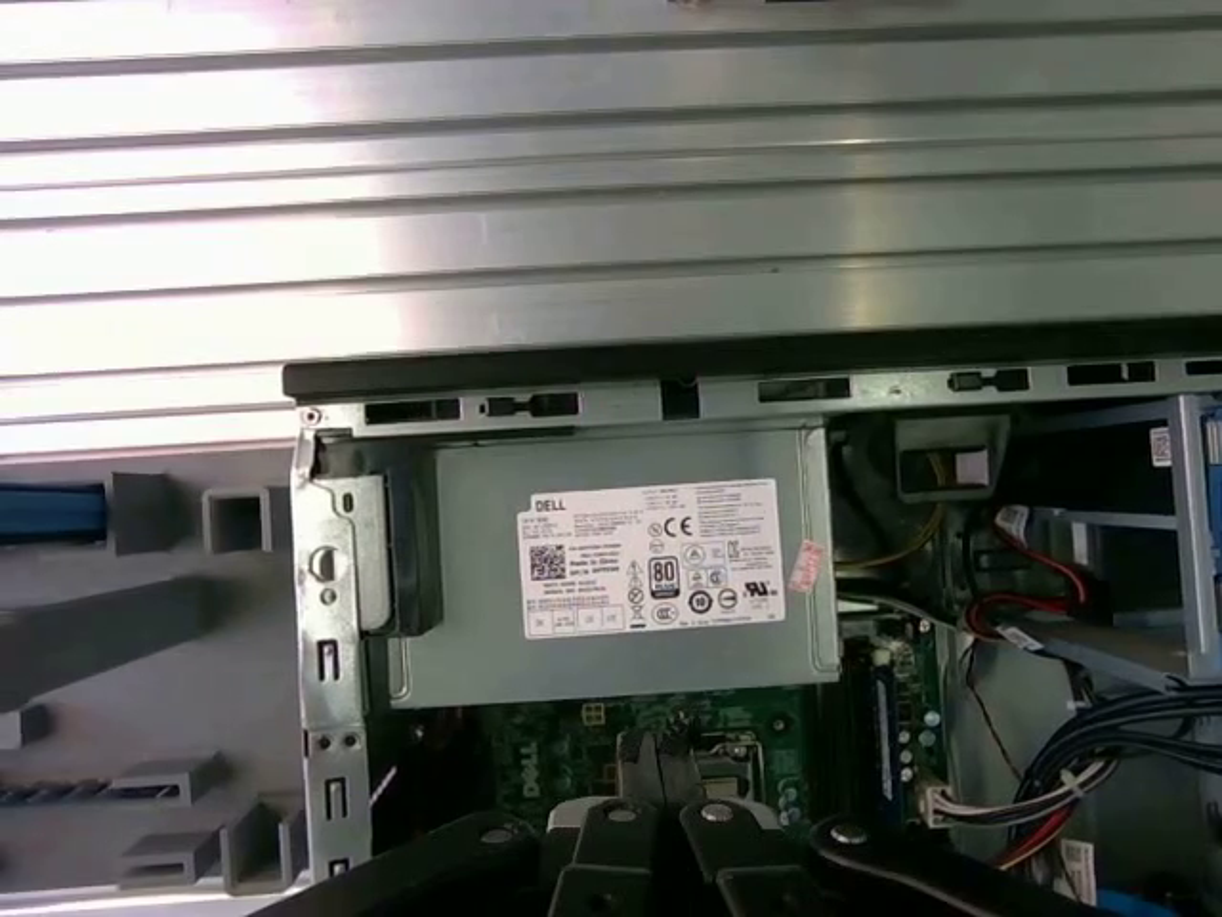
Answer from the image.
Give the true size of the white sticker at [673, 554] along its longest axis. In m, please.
0.08 m

